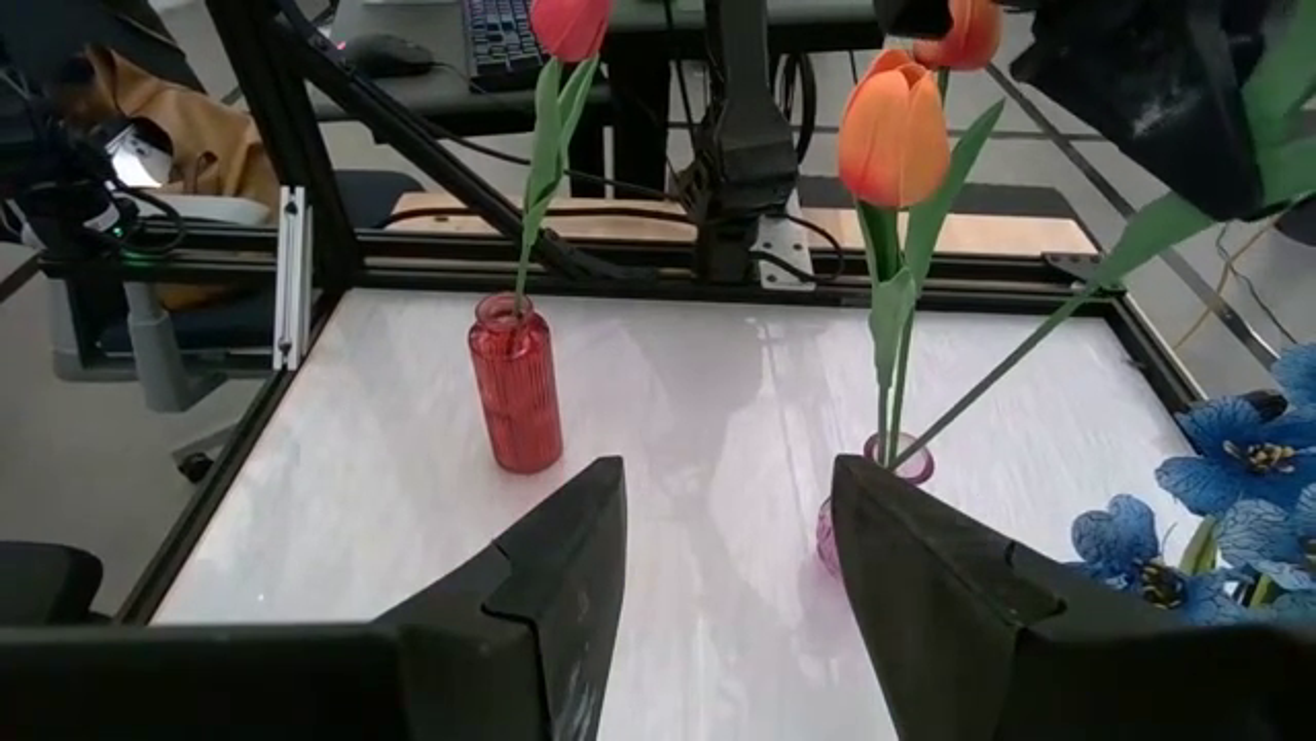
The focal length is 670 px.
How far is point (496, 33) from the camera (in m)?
0.858
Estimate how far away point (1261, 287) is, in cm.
215.1
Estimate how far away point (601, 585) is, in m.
0.083
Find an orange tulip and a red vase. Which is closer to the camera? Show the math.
Orange tulip: at (893, 147), depth: about 19.5 cm
Red vase: at (508, 338), depth: about 41.2 cm
Comparison: 19.5 < 41.2
Closer: orange tulip
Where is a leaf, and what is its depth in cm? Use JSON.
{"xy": [930, 213], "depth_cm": 22.0}
